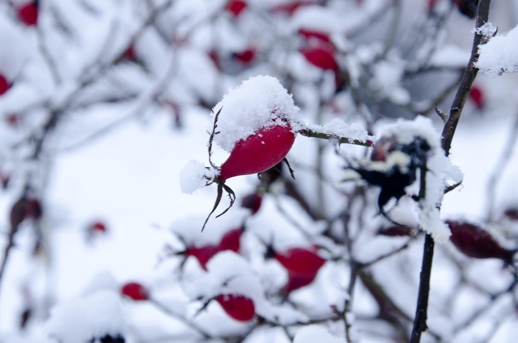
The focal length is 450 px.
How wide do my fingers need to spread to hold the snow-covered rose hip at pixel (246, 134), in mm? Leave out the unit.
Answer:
22
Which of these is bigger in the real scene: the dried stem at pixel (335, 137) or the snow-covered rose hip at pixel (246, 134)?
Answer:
snow-covered rose hip
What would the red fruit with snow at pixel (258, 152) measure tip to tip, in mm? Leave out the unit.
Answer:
19
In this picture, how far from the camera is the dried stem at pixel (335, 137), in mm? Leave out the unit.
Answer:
95
